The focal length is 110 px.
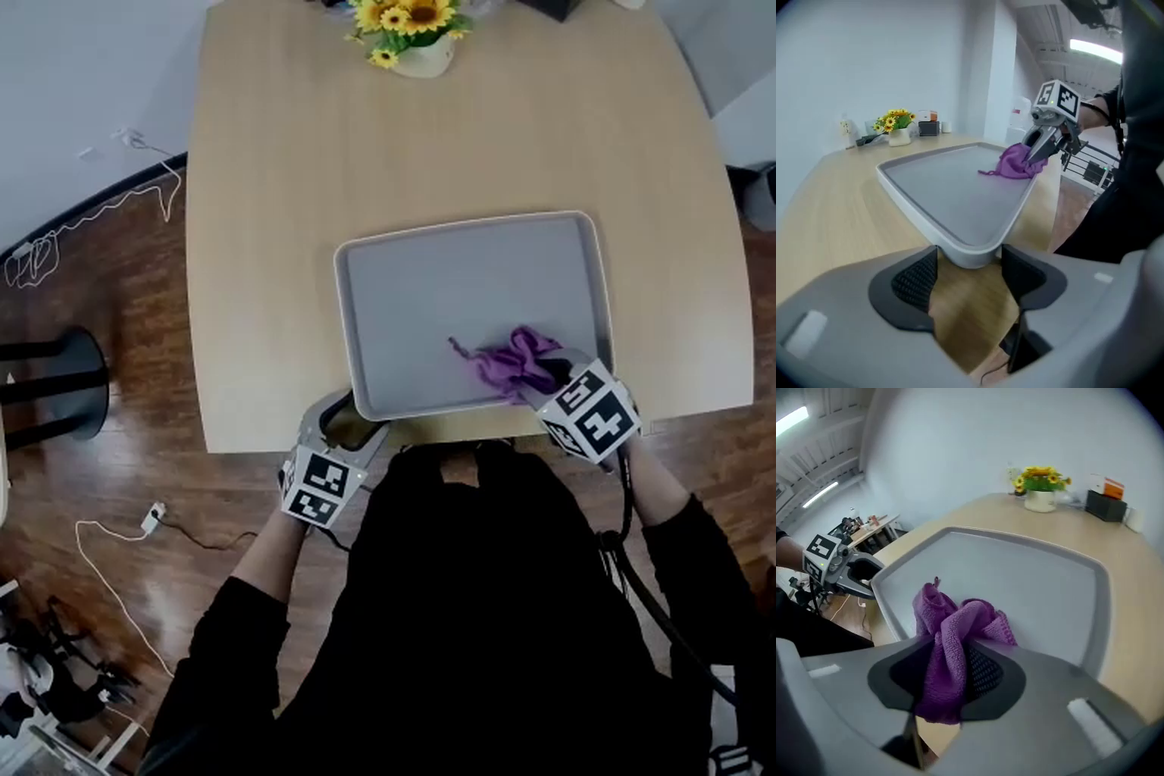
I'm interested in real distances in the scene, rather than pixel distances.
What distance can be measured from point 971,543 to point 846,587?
0.970 feet

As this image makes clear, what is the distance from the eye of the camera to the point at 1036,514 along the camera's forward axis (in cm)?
36.1

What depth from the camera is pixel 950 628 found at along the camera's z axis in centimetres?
9.1

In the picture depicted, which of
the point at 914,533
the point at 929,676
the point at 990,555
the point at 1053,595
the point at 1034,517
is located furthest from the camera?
the point at 914,533

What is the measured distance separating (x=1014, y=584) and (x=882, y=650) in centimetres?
16.9

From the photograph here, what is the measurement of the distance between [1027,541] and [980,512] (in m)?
0.34

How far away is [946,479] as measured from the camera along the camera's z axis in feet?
2.99

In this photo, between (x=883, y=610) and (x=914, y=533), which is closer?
(x=883, y=610)

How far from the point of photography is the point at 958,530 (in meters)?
0.30

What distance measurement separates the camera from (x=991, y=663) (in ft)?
0.22

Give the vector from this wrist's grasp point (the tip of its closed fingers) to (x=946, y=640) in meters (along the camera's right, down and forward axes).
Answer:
(0.007, -0.002, -0.017)

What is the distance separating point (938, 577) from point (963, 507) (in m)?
0.55

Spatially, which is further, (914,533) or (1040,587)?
(914,533)

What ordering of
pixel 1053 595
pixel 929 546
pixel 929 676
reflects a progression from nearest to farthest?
1. pixel 929 676
2. pixel 1053 595
3. pixel 929 546

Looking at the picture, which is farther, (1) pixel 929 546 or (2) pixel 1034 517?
(2) pixel 1034 517

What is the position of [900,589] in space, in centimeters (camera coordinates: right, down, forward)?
(-13.3, 1.5, 19.6)

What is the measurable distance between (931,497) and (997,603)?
1.65m

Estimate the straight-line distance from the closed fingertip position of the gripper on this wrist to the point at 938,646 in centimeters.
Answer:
1.7

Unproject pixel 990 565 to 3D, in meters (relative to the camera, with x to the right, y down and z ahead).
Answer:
(0.036, -0.029, 0.198)

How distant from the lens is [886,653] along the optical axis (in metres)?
0.06

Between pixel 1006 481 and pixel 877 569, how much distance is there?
3.050ft

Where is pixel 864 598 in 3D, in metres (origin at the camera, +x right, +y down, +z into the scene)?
(-0.226, 0.038, 0.185)

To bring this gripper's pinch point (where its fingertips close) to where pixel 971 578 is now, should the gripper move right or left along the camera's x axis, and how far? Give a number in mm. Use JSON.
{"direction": "right", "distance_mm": 28}

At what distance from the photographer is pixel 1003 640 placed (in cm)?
10.2

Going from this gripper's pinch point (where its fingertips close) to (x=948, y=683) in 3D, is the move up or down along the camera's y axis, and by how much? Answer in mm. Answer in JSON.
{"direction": "down", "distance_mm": 36}

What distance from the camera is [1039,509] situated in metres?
0.36

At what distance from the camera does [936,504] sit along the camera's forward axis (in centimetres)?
128.4
